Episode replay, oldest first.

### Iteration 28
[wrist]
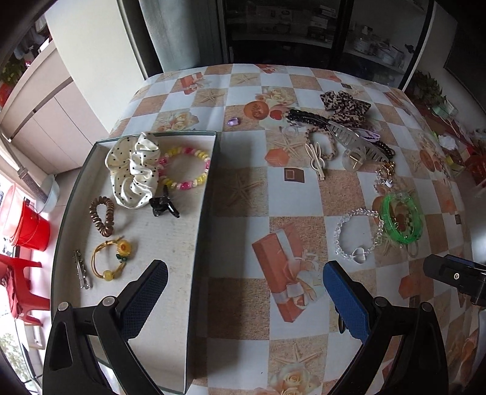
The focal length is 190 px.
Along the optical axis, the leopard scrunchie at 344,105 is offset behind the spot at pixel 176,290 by 0.069 m.
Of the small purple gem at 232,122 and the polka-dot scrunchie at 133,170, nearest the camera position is the polka-dot scrunchie.

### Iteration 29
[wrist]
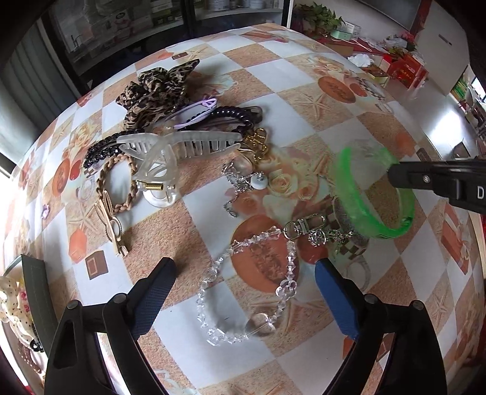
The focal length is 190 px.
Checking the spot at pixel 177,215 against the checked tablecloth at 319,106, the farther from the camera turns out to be the checked tablecloth at 319,106.
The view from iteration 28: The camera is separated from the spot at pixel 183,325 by 0.158 m.
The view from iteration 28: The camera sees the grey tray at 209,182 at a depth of 0.198 m.
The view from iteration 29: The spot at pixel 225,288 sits 0.112 m from the camera.
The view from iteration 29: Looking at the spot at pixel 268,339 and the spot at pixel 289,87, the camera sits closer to the spot at pixel 268,339.
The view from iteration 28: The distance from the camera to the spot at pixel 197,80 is 0.330 m.
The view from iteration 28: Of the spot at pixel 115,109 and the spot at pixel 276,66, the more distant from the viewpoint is the spot at pixel 115,109.
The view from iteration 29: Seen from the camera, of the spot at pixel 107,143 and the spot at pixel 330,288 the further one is the spot at pixel 107,143.
